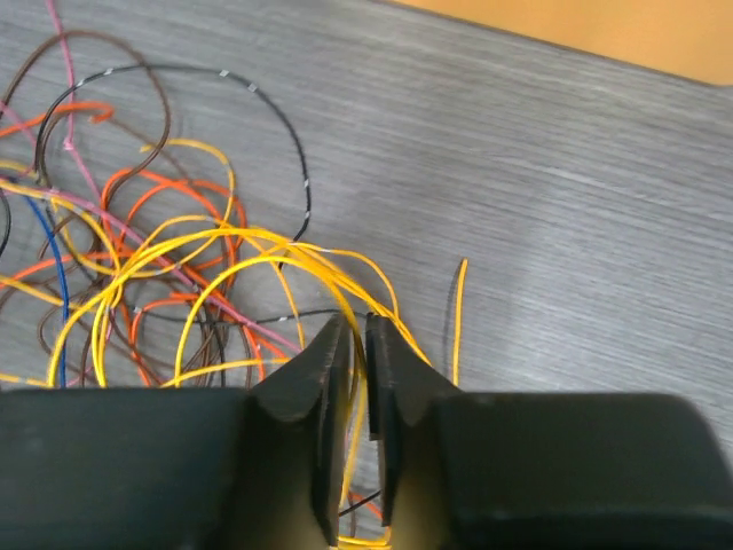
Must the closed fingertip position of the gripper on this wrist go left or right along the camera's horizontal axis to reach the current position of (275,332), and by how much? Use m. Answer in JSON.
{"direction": "left", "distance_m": 0.037}

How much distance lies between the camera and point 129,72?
19.6 cm

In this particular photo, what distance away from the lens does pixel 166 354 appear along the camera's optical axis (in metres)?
0.20

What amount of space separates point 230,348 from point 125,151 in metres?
0.10

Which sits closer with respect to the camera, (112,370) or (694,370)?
(694,370)

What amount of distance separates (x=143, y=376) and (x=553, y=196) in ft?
0.63

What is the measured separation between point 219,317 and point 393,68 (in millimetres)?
129

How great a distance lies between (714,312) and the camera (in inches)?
7.00

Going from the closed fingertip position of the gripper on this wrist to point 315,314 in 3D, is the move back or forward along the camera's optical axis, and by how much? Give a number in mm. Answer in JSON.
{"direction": "forward", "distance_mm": 44}

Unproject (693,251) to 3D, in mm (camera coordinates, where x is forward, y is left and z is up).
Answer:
(177, -130, 9)

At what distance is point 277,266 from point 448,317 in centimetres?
7.6

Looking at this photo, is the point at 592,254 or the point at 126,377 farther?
the point at 126,377

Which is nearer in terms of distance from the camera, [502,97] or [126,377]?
[502,97]

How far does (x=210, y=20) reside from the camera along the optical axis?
0.19 metres

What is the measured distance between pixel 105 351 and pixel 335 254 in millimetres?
115

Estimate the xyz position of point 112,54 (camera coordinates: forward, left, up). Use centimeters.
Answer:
(19.6, 11.3, 9.7)

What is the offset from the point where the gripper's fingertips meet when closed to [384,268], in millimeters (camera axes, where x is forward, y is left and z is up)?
(40, -10, 20)

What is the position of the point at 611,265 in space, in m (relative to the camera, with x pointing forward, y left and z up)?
(0.181, -0.099, 0.004)

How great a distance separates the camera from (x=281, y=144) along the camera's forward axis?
0.628ft

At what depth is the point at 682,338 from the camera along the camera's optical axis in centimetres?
18.0

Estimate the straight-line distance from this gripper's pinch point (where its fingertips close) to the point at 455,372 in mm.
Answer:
59

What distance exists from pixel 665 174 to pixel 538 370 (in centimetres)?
9.3

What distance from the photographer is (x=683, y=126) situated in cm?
17.5

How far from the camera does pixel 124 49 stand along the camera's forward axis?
19.6 cm

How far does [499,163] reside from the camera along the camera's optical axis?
183mm
